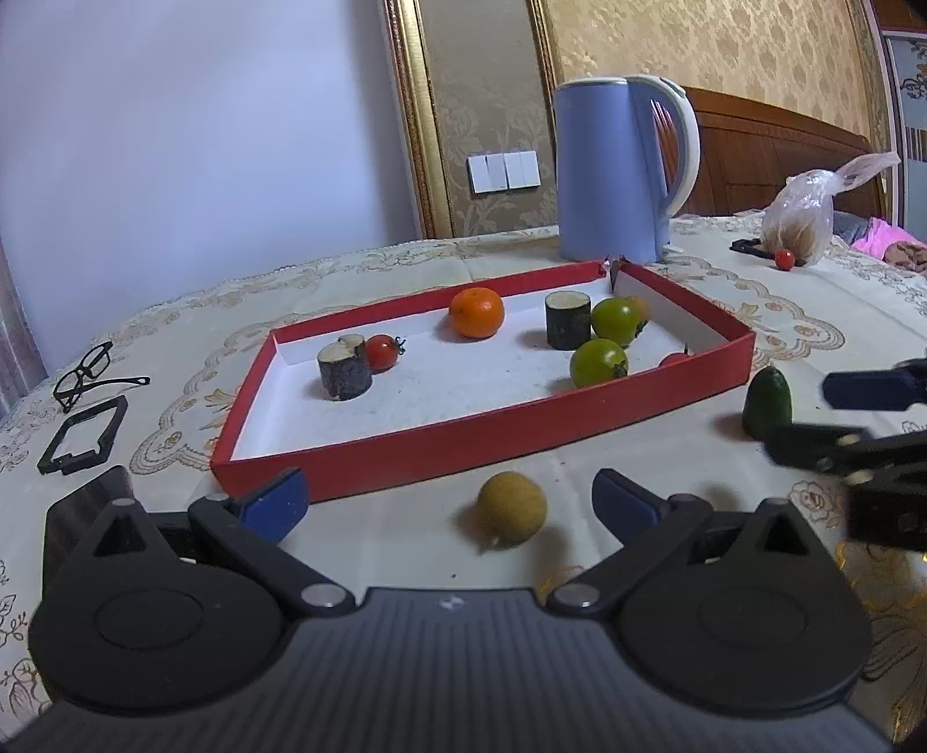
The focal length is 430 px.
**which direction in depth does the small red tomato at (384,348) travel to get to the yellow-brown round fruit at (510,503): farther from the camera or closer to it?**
Closer

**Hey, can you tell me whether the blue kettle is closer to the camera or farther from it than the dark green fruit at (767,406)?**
Farther

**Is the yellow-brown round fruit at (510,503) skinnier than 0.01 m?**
No

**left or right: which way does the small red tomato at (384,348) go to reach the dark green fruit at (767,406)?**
Right

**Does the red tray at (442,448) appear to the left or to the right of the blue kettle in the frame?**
Left

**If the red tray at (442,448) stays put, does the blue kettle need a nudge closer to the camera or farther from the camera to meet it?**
Closer

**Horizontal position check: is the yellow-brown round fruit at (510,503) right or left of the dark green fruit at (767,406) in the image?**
Left

